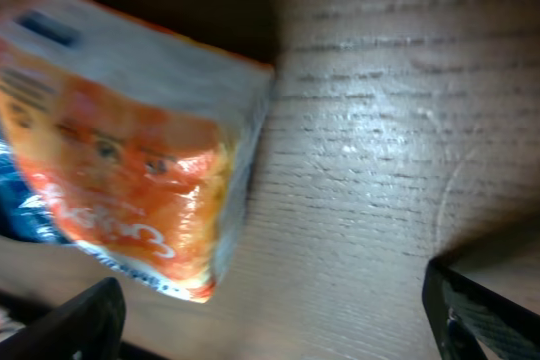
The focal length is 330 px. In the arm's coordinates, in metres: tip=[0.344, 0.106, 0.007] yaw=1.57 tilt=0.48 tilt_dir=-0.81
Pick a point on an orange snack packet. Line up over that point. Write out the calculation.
Orange snack packet: at (130, 106)
Where the gripper would land: (288, 241)
Offset right in the picture ≈ -0.022 m
Offset up in the picture ≈ 0.062 m
Picture right, in the arm's axes = (cos(yaw), sin(yaw)) = (cos(1.57), sin(1.57)) = (0.001, 1.000)
Picture up, in the arm's axes = (-sin(yaw), cos(yaw)) = (-1.000, 0.001)
Move = offset right × picture right + offset up × picture up = -0.022 × (0.001, 1.000) + 0.062 × (-1.000, 0.001) = (-0.062, -0.022) m
Target = tip + move = (0.344, 0.106) + (-0.062, -0.022) = (0.282, 0.084) m
Distance to move = √((-0.062)² + (-0.022)²) = 0.066 m
Lined up before the move (within 0.02 m)? 0.066 ≥ 0.02, so no
